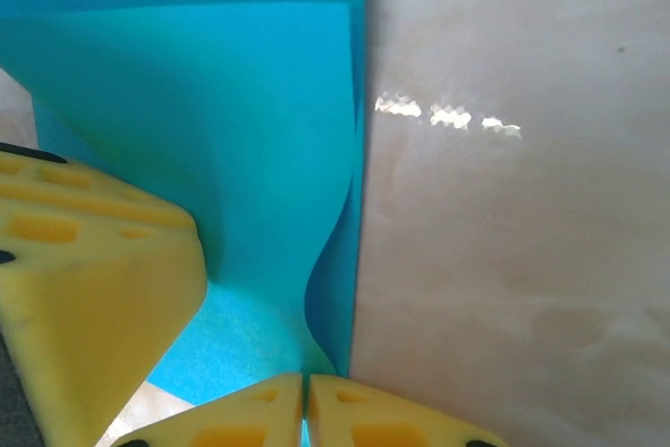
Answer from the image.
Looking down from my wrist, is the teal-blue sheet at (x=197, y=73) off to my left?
Yes
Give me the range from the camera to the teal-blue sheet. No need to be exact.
About 3 inches
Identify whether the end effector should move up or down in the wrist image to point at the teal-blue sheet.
Up
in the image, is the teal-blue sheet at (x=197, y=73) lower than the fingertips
No
